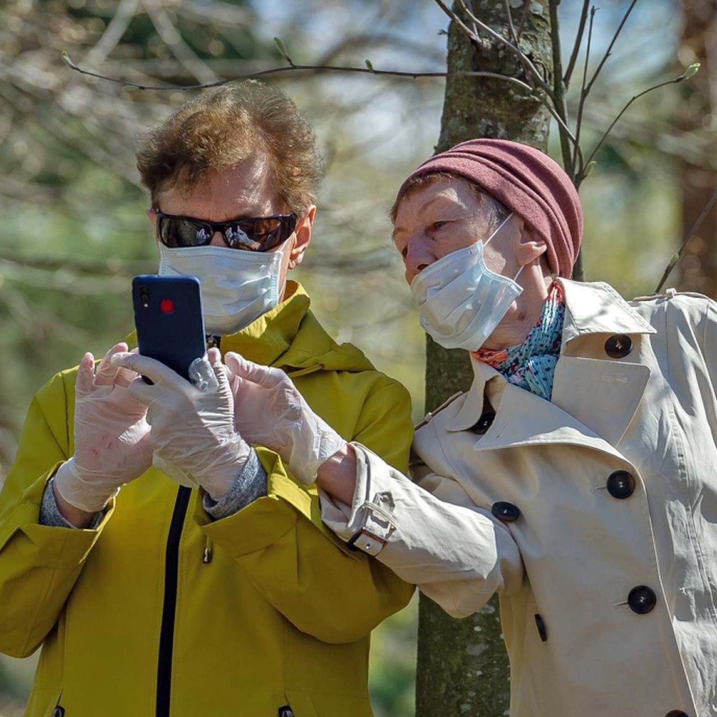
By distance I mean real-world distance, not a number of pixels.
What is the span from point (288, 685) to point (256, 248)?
1094 mm

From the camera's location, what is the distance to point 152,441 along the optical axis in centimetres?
462

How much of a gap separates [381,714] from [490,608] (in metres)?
19.2

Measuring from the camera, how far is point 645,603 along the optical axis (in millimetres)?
4898

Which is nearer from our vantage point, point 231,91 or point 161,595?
point 161,595

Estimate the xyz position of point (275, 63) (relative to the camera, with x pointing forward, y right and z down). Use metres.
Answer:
(14.51, -0.51, -1.80)

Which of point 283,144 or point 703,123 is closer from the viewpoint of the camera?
point 283,144

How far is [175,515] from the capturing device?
17.0 feet

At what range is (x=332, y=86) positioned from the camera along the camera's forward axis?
16.3 m

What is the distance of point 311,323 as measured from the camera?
5738 millimetres

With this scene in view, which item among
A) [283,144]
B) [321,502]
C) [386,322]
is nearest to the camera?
[321,502]

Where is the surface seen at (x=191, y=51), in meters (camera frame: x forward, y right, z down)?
(13.49, -0.95, -1.74)

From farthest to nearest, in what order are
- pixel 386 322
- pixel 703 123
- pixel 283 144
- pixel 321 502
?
pixel 703 123 > pixel 386 322 > pixel 283 144 > pixel 321 502

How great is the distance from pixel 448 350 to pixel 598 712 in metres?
2.05

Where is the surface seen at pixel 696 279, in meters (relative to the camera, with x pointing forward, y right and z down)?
(13.13, 1.86, -0.44)

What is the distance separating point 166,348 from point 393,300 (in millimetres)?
10164

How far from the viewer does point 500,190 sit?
18.0 feet

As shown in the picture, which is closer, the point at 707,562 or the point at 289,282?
the point at 707,562

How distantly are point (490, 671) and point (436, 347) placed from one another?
997 mm

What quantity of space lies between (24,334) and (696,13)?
24.5ft

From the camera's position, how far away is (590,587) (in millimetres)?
4984

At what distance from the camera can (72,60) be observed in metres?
11.9

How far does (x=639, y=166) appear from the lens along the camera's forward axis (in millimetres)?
13353
